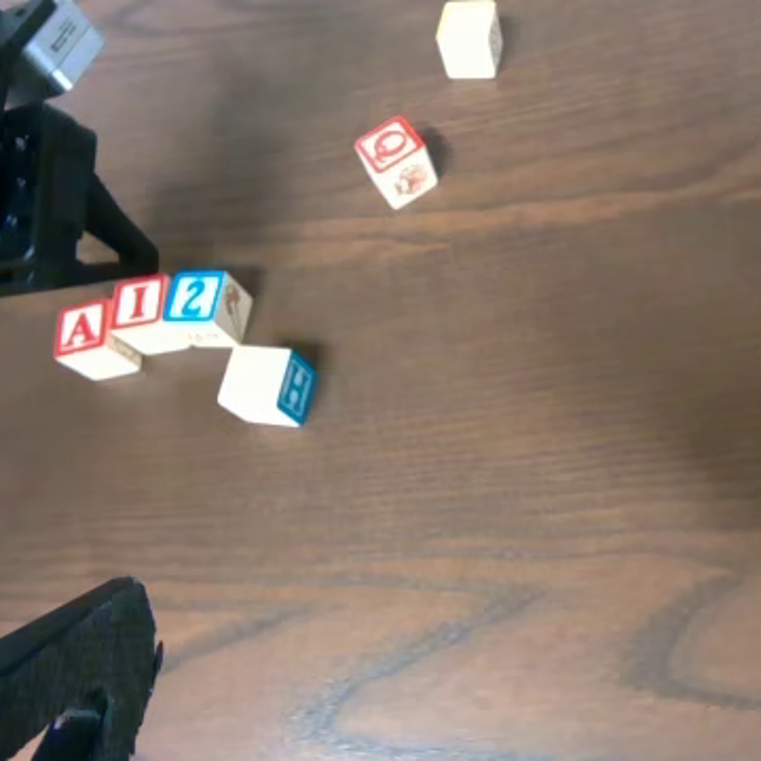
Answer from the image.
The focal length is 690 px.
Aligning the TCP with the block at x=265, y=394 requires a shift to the left.
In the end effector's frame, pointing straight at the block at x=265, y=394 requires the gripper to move down.
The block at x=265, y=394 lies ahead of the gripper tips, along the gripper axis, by 21.2 centimeters.
